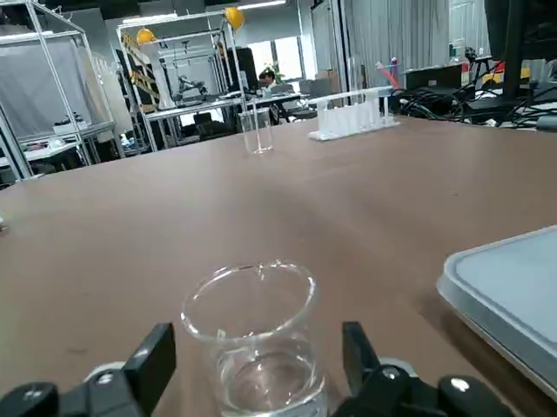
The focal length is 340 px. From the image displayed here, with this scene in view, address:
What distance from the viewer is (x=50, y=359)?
237mm

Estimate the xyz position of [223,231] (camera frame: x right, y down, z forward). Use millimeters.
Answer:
(-68, 26, 405)

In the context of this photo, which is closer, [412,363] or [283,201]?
[412,363]

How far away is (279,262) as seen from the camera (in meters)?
0.312

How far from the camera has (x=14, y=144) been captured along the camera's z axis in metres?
1.072

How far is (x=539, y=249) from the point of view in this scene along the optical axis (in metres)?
0.196

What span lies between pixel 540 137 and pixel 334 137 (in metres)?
0.409

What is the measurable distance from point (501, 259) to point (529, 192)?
0.226m

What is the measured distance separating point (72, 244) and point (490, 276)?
1.562ft

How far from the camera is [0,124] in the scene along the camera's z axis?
1039 millimetres

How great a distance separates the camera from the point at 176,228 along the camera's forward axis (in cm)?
44.1

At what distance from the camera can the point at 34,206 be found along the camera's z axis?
70.3cm

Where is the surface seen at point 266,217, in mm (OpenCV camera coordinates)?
(-16, 10, 424)

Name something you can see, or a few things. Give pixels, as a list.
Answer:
- small beaker [258,347]

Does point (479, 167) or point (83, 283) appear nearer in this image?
point (83, 283)

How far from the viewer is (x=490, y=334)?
0.166 meters

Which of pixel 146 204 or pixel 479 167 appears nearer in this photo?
pixel 479 167

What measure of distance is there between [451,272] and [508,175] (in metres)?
0.308
